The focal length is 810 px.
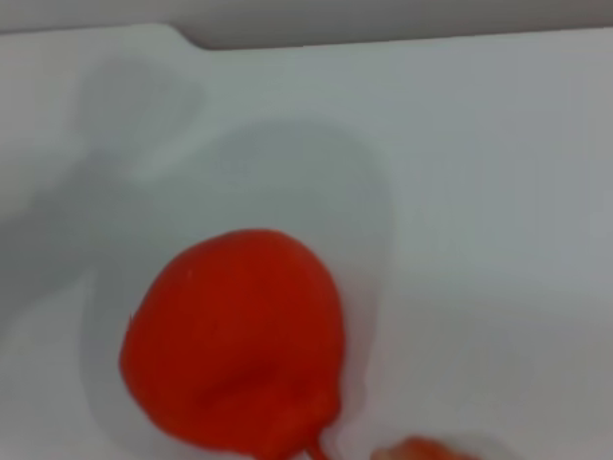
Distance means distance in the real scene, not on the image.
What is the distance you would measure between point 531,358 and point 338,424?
75 millimetres

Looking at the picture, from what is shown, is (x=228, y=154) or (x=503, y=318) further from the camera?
(x=228, y=154)

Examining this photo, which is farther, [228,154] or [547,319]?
[228,154]

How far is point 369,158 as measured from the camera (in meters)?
0.36

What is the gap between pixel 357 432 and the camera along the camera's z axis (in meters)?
0.30

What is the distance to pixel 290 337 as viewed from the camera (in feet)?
0.94

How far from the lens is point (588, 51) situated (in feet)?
1.11

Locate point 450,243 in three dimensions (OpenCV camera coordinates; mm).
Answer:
(57, 5, 322)

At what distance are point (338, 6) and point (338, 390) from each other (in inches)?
8.20

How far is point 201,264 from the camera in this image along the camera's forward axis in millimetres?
291

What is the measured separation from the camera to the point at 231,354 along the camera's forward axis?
0.28 meters

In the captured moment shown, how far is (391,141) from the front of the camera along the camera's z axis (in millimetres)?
363

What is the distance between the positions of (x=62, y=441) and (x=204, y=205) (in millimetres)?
125

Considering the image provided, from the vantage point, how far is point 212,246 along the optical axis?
0.981ft

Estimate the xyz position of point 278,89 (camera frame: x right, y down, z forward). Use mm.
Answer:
(-14, -72, 415)

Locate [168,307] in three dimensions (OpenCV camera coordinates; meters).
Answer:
(-0.049, 0.028, 0.288)

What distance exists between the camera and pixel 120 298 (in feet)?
1.28

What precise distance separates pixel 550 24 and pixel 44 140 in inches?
11.50

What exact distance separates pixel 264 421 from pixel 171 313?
0.05 m

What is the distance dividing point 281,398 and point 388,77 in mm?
170
